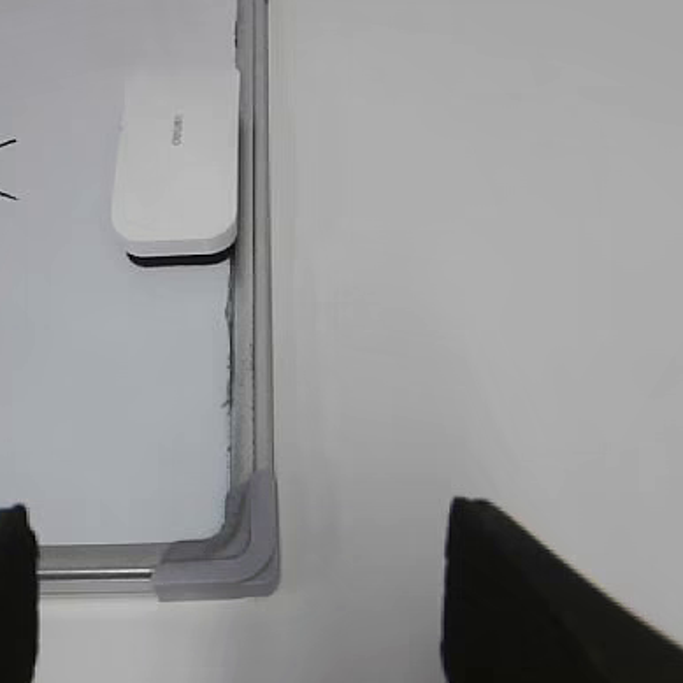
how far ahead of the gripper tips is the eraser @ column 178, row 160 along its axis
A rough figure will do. About 33 centimeters.
